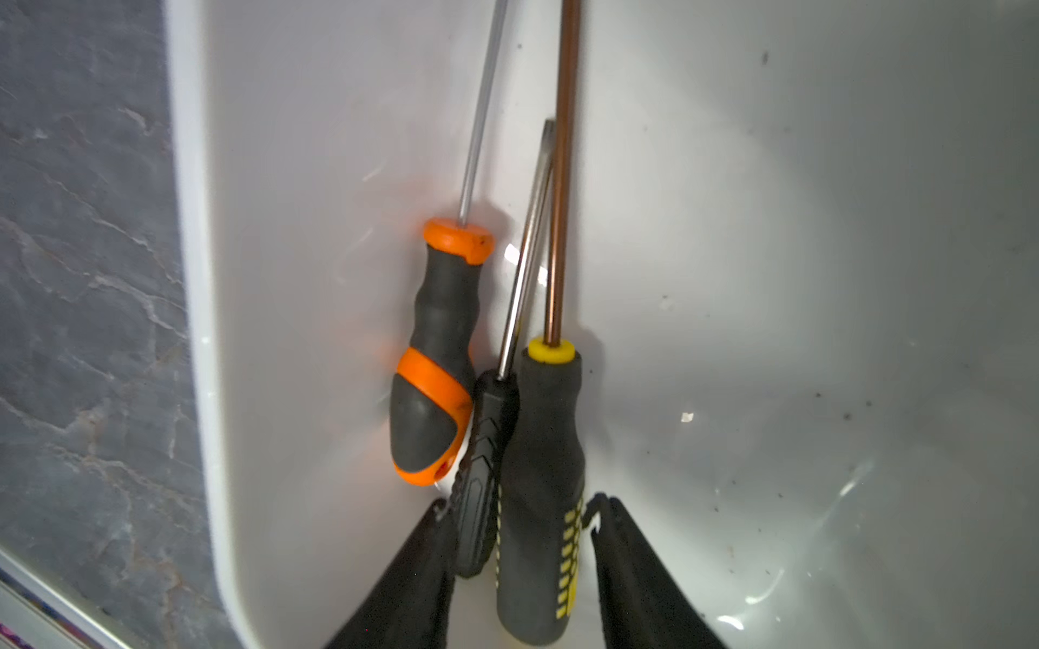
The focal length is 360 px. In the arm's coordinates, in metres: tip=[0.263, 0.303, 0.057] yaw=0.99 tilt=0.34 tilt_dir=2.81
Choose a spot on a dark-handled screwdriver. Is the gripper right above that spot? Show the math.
Dark-handled screwdriver: at (495, 399)
Going straight down, the gripper lands at: (526, 501)
Gap right in the image ≈ -0.010 m
Gap up in the image ≈ 0.023 m
Image right, in the arm's axes = (cos(yaw), sin(yaw)) = (cos(0.99), sin(0.99)) = (0.549, 0.836)
Image up, in the arm's axes = (-sin(yaw), cos(yaw)) = (-0.836, 0.549)
Move = gap right × image right + gap up × image up = -0.010 × (0.549, 0.836) + 0.023 × (-0.836, 0.549) = (-0.025, 0.004) m
Goal = tip + move = (0.263, 0.303) + (-0.025, 0.004) = (0.238, 0.307) m
Length of the move = √((-0.025)² + 0.004²) = 0.025 m
Lined up (within 0.02 m)? 0.025 ≥ 0.02, so no
